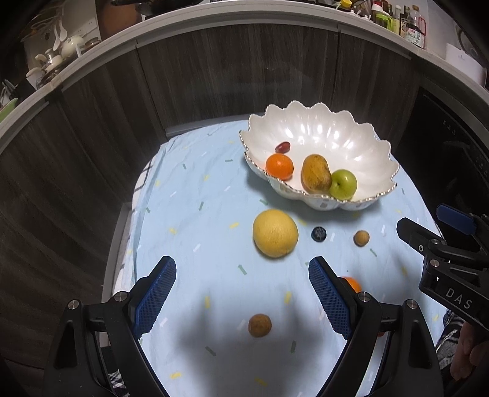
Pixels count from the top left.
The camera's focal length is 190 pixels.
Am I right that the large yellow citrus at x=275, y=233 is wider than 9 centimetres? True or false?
false
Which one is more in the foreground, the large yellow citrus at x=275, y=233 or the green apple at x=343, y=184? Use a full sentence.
Looking at the large yellow citrus at x=275, y=233 and the green apple at x=343, y=184, what sits nearer the lens is the large yellow citrus.
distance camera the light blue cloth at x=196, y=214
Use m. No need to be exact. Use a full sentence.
The z-distance from the camera to the light blue cloth at x=196, y=214 is 0.28 metres.
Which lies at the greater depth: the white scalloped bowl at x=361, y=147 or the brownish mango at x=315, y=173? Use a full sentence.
Comparing the brownish mango at x=315, y=173 and the white scalloped bowl at x=361, y=147, the more distant object is the white scalloped bowl.
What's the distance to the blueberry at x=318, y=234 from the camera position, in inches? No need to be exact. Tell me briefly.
The depth of the blueberry at x=318, y=234 is 9 inches.
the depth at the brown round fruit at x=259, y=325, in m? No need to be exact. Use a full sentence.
Measured from the camera, the brown round fruit at x=259, y=325 is 0.17 metres away.
